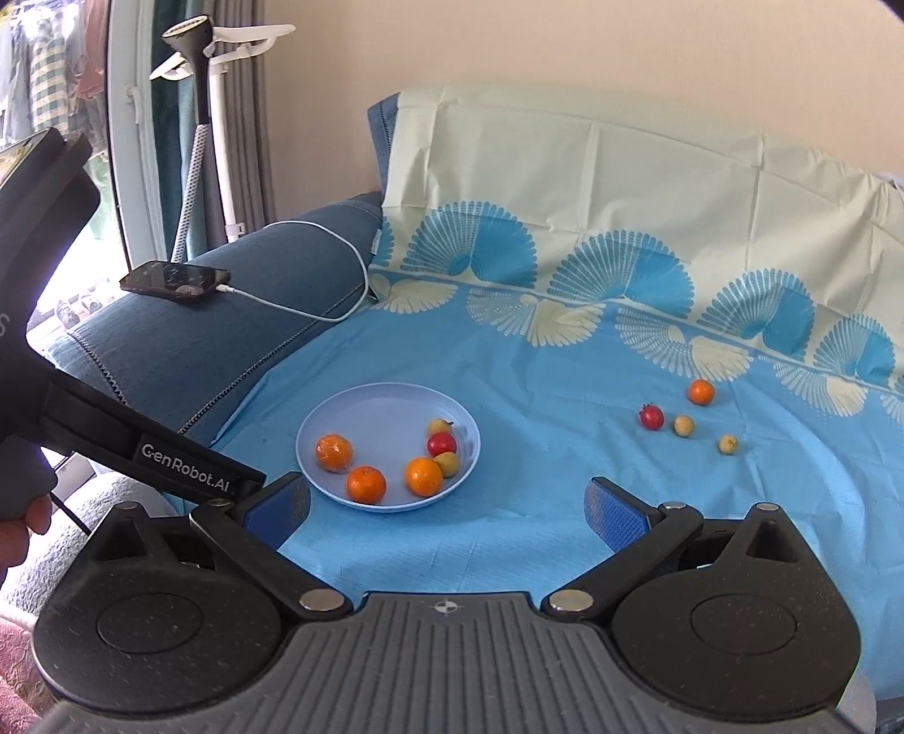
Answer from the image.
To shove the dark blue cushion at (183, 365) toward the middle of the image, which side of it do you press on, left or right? Left.
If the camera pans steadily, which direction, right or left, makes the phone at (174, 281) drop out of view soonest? Right.
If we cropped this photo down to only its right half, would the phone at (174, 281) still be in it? No.
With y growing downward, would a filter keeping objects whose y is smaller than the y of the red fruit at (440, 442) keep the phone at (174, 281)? Yes.
